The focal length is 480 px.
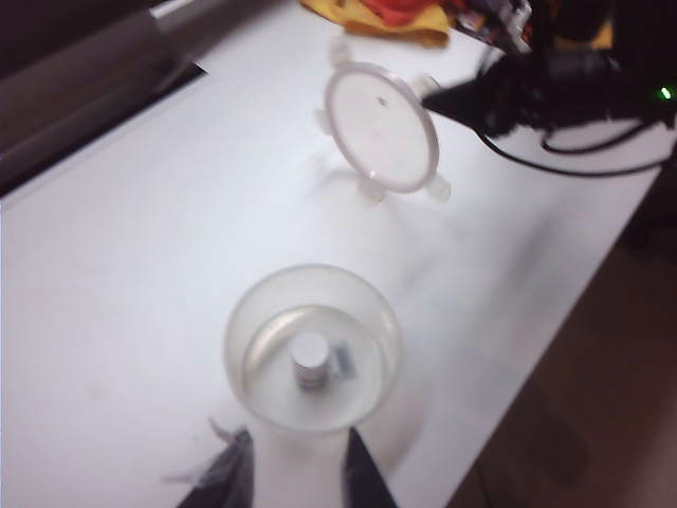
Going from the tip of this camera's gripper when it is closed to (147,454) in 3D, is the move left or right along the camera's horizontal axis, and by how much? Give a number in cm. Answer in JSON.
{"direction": "left", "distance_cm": 16.6}

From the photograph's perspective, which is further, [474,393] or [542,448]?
[542,448]

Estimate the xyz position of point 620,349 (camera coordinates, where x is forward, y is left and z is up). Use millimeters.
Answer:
(1299, -734, -254)

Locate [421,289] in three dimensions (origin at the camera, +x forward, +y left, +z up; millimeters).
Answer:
(532, -82, -38)

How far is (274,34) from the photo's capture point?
734mm

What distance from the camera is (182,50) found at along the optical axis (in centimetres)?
69.7

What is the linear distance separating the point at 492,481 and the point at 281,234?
0.87m

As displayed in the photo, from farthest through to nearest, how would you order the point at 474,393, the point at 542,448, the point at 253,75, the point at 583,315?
the point at 583,315
the point at 542,448
the point at 253,75
the point at 474,393

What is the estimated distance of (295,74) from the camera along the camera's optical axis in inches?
27.29

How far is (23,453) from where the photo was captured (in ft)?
1.36

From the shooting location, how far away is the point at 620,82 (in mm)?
361

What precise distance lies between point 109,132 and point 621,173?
66.4 centimetres

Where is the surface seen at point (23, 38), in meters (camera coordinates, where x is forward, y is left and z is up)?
(0.550, 0.372, 0.249)

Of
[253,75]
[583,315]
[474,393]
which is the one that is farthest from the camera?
[583,315]

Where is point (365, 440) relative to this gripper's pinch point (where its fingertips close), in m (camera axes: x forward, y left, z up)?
(0.351, -0.026, -0.134)

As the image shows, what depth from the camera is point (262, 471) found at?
0.42 m

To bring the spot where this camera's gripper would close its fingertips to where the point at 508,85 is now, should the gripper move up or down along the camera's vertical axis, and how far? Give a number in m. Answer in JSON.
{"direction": "up", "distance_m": 0.175}

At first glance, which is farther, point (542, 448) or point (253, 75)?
point (542, 448)

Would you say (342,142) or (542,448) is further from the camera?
(542,448)

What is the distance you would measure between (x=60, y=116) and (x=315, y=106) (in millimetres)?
325

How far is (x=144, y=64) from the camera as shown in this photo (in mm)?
674

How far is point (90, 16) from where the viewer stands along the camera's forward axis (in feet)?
1.95

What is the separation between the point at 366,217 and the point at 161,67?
1.215ft

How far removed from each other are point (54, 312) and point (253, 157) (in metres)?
0.28

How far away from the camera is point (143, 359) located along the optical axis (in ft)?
1.53

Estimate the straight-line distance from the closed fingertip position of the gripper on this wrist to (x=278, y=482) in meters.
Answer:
0.37

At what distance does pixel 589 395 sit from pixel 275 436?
1057 millimetres
